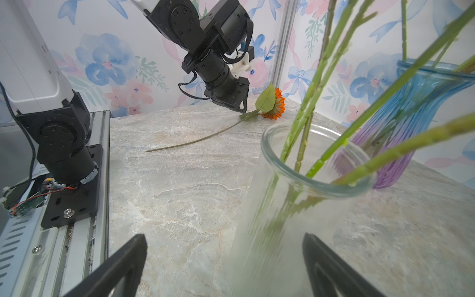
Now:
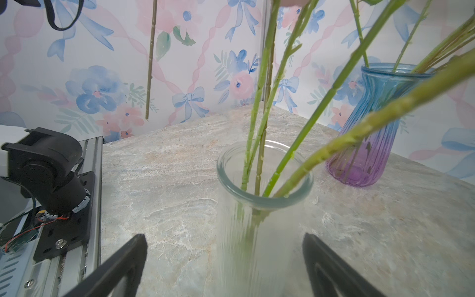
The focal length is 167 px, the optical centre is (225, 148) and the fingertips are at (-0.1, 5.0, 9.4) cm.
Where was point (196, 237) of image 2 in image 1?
[207, 221]
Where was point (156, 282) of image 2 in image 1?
[165, 261]
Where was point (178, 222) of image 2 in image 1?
[187, 204]
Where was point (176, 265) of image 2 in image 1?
[186, 246]
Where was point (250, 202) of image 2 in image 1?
[307, 185]
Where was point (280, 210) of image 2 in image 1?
[335, 199]
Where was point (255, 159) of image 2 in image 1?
[296, 144]
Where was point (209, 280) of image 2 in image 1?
[219, 264]
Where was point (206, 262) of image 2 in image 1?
[216, 246]
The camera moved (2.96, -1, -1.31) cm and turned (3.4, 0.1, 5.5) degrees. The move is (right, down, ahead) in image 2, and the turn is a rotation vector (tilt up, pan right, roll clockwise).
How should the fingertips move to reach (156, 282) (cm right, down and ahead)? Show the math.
Match in image 1: (165, 261)
Lens distortion: small
Corrected for the turn = (165, 261) rotated by (-3.4, -0.1, -5.5) degrees = (174, 282)
Shift in x = 174 - 156 = 18 px
Pixels from centre = 174 - 225 = -51 px
Depth = (focal length * move right - pixels from centre * move ahead) / shift = (167 * 2.96 - (-51) * (-1.31)) / 18 = (494.32 - 66.81) / 18 = 427.51 / 18 = 23.8 cm
Right of the camera ~ -9.7 cm
Down from the camera ~ 17.9 cm
Offset = (right, down, depth) - fingertips = (-9.7, 17.9, 23.8) - (-0.1, 5.0, 9.4) = (-9.6, 12.9, 14.4) cm
Between the fingers? no
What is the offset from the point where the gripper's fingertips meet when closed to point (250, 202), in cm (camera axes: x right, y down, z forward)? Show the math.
Match in image 1: (307, 185)
Lens distortion: small
Corrected for the turn = (307, 185) rotated by (-3.4, -0.1, -5.5) degrees = (311, 187)
Shift in x = 311 - 250 = 61 px
Pixels from centre = 311 - 225 = 86 px
Depth = (focal length * move right - pixels from centre * move ahead) / shift = (167 * 2.96 - 86 * (-1.31)) / 61 = (494.32 - (-112.66)) / 61 = 606.98 / 61 = 10.0 cm
Right of the camera ~ 1.5 cm
Down from the camera ~ 3.0 cm
Offset = (right, down, depth) - fingertips = (1.5, 3.0, 10.0) - (-0.1, 5.0, 9.4) = (1.6, -2.0, 0.6) cm
Between the fingers? maybe
